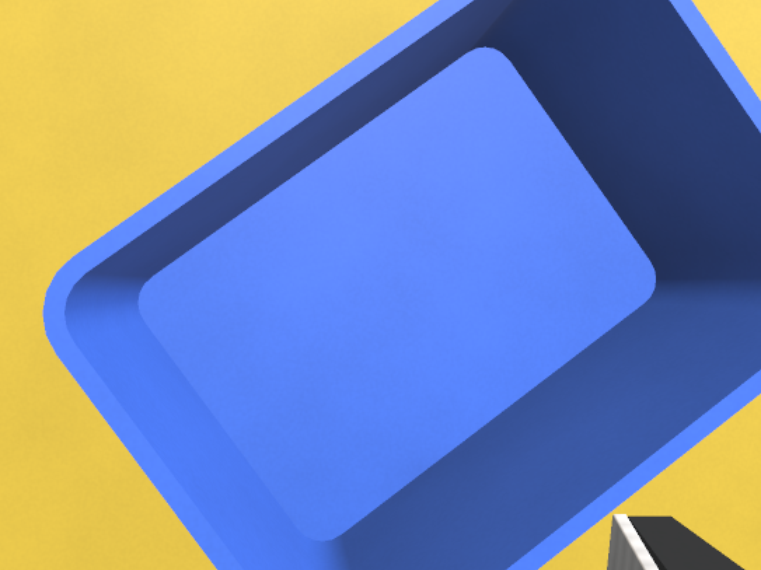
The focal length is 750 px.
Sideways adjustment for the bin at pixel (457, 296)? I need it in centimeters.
Right: 3.2 cm
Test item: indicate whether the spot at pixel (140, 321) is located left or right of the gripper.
Left
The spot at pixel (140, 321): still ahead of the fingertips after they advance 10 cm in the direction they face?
No
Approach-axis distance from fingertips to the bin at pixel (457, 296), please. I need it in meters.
0.066 m
